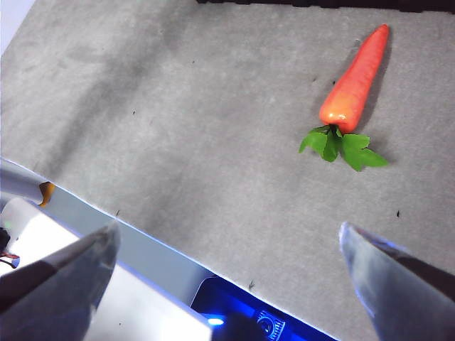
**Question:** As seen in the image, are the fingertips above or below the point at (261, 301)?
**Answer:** above

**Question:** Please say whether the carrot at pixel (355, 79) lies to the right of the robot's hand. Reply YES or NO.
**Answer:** YES

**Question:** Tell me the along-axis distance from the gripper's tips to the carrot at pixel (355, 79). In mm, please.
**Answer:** 231 millimeters

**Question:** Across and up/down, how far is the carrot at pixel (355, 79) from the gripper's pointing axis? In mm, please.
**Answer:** right by 128 millimeters, up by 39 millimeters

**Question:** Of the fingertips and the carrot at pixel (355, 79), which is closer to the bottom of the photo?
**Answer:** the fingertips

